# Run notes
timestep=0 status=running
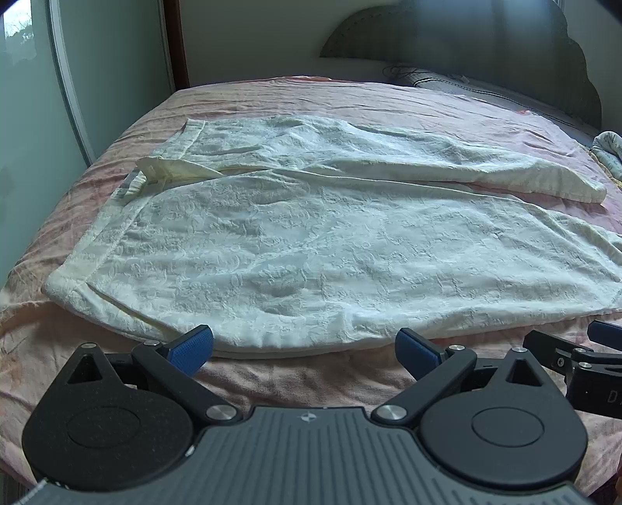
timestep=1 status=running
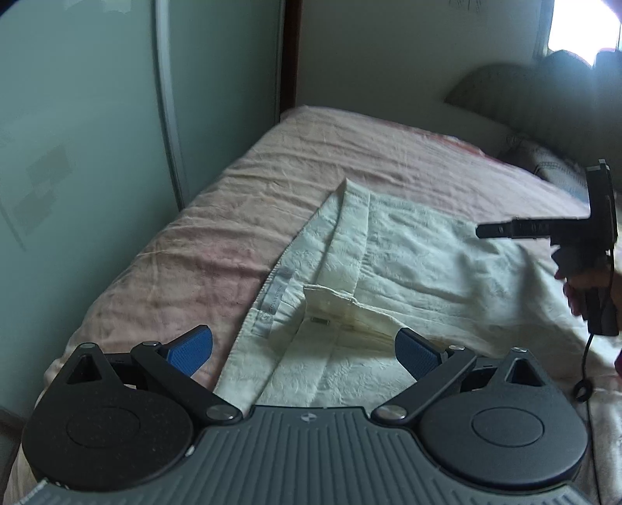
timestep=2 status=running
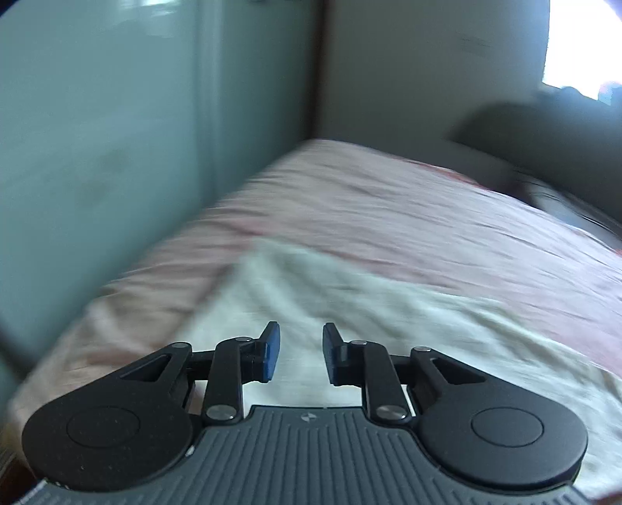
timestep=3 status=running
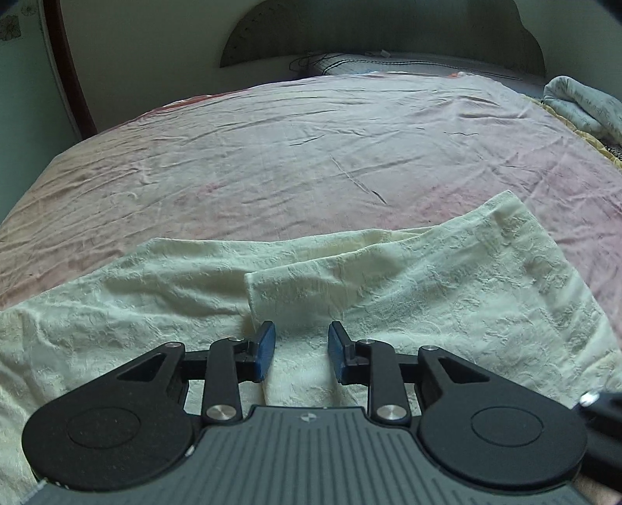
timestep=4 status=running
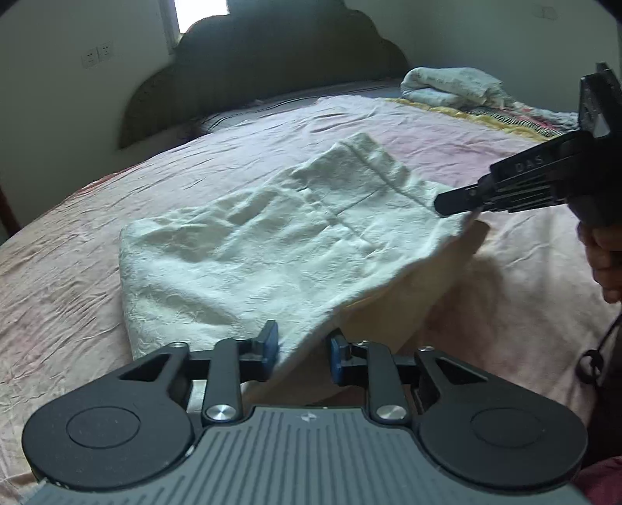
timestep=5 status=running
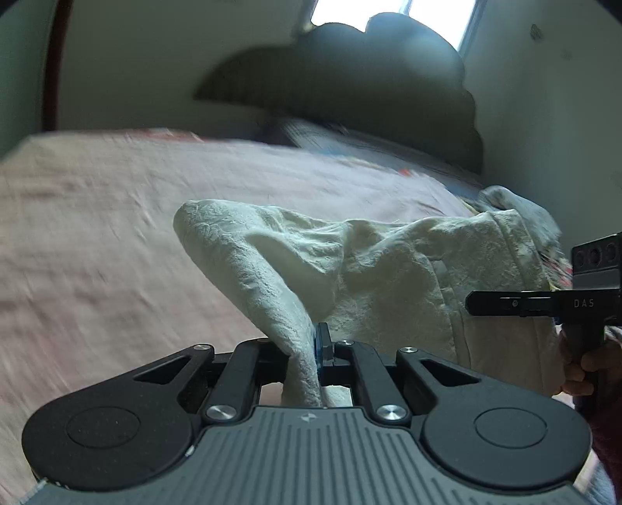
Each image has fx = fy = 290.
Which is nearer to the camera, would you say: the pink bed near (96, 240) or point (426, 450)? Point (426, 450)
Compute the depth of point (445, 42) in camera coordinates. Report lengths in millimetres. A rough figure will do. 1234 millimeters
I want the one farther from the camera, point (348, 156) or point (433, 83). Point (433, 83)
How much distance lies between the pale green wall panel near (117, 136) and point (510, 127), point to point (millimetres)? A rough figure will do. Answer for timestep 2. 1559 millimeters
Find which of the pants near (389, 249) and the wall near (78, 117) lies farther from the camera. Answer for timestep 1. The wall
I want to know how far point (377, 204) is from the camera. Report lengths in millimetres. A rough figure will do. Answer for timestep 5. 599 millimeters
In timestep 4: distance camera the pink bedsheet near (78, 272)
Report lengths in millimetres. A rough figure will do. 298 millimeters
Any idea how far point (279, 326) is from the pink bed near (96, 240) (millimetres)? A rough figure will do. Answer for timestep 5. 287 millimeters
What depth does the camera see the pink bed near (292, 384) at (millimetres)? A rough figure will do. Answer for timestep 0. 164 millimeters
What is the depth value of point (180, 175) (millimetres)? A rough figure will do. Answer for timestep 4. 504 millimeters
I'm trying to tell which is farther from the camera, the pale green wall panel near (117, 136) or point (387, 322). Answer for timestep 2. The pale green wall panel near (117, 136)
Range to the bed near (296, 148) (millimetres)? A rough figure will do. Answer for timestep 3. 337 millimeters
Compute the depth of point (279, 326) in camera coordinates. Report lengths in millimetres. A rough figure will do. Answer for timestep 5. 99 millimeters
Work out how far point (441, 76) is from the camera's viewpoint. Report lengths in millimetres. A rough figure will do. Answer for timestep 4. 880 millimeters
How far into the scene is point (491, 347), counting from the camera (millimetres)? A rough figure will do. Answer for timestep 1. 206 millimeters
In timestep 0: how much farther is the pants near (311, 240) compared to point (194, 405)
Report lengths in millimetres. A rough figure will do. 187 millimeters
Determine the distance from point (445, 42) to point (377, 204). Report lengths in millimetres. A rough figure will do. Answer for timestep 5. 1525 millimeters
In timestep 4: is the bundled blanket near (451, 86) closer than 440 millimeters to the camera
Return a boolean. False
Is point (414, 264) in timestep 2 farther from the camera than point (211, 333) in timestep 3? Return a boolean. True
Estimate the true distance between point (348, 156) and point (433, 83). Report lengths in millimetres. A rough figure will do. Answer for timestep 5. 1010 millimeters
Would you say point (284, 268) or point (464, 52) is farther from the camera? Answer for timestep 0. Point (464, 52)
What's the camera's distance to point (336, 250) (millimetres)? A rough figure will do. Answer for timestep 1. 267 millimeters
